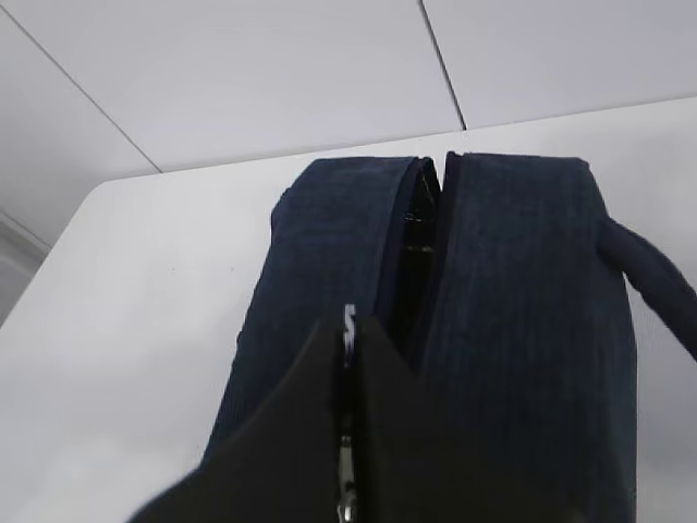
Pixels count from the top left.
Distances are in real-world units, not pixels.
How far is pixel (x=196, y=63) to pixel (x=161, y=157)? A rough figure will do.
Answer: around 7 inches
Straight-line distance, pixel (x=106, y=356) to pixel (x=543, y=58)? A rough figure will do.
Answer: around 19 inches
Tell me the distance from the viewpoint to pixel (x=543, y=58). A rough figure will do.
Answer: around 16 inches
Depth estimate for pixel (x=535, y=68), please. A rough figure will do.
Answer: around 17 inches
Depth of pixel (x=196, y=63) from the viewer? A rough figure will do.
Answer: around 20 inches
